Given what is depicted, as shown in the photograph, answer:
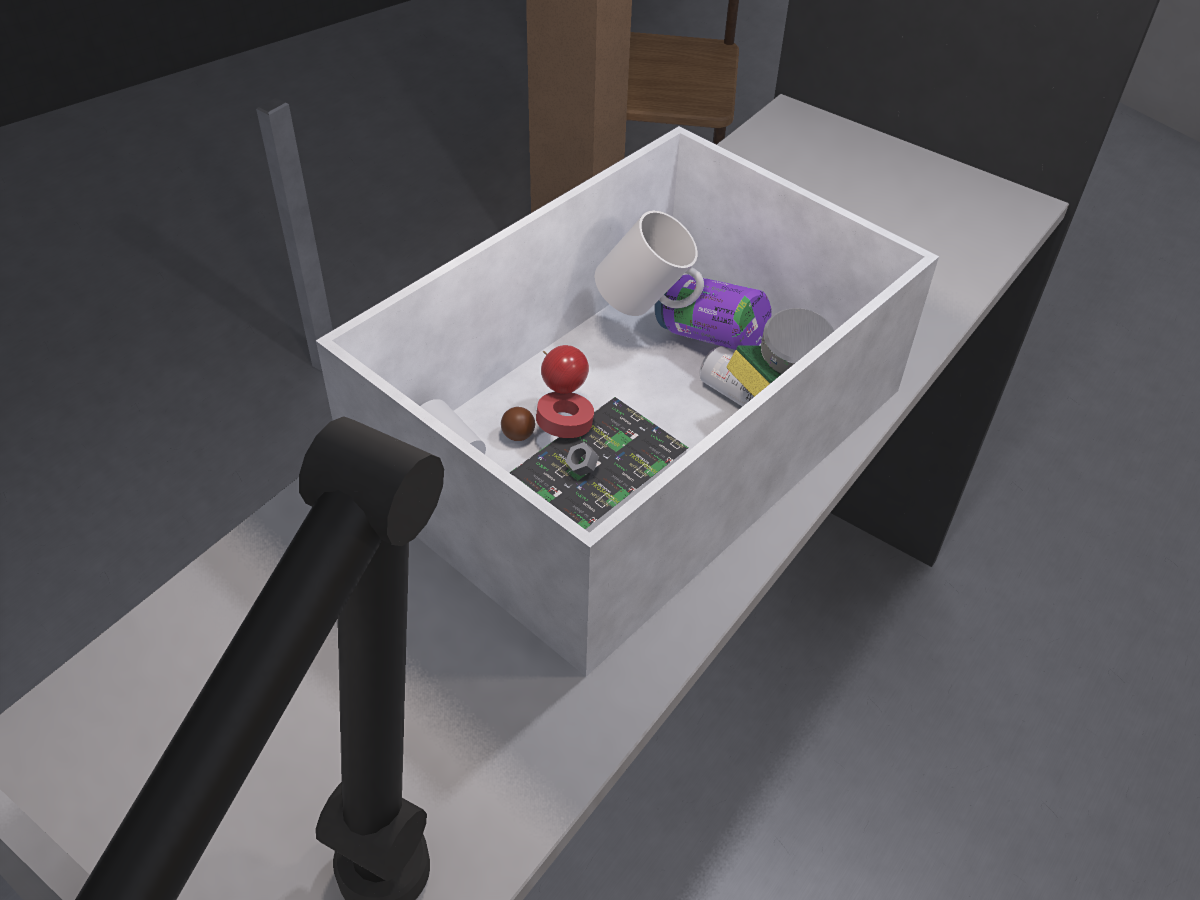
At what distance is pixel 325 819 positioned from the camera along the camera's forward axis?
3.122 feet

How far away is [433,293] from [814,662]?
134.6 cm

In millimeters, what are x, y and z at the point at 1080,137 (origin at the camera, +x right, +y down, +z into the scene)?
(730, -475, 1723)

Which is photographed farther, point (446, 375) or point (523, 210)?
point (523, 210)

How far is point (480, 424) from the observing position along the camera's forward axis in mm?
1429

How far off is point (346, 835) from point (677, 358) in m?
0.79

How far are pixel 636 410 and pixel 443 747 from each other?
1.694ft

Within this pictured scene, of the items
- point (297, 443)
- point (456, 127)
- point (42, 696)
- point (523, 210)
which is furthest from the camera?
point (456, 127)

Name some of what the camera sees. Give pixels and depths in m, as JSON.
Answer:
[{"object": "can", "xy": [792, 337], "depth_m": 1.335}]

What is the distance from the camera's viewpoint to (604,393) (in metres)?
1.47

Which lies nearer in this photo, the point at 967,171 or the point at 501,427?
the point at 501,427

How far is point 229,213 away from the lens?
3.30 meters

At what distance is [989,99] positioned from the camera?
1775 mm

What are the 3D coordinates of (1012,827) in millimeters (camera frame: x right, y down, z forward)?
(758, 694, 2083)

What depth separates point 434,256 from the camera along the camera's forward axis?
10.459ft

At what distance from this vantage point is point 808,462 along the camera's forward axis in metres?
1.37

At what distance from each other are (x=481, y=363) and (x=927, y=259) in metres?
0.56

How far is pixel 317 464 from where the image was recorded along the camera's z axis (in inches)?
28.46
